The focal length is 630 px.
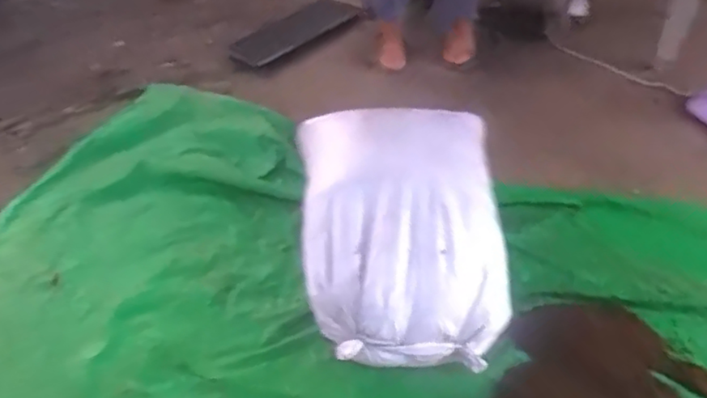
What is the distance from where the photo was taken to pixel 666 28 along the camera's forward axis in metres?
2.25

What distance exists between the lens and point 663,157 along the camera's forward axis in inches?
90.07

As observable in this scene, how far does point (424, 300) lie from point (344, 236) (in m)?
0.26

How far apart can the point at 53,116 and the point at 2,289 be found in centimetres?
88.8

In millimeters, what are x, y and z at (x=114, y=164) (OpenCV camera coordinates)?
(-816, -114, 2159)

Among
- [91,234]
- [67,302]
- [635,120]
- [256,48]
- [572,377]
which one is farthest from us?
[256,48]

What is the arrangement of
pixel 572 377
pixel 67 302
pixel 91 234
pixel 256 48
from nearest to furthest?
pixel 572 377, pixel 67 302, pixel 91 234, pixel 256 48

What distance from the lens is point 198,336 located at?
163.6 cm

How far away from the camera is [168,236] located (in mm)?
1883

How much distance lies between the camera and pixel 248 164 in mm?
2097

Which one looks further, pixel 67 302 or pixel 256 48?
pixel 256 48

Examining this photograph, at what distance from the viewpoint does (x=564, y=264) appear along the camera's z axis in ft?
5.96

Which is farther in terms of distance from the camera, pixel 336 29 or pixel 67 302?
pixel 336 29

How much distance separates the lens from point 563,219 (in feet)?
6.33

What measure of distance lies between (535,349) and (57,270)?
133.5 centimetres

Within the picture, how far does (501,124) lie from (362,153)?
792mm

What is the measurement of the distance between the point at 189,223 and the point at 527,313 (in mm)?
1026

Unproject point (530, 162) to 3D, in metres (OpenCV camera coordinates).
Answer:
(0.655, -0.132, 2.373)

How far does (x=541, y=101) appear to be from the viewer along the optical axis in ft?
7.96

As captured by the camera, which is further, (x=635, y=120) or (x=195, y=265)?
(x=635, y=120)

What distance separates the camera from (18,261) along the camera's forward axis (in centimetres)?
182.9

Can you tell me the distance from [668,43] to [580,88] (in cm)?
31.5

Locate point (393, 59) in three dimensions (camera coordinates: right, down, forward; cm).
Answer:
(14.4, -51.0, 237.9)
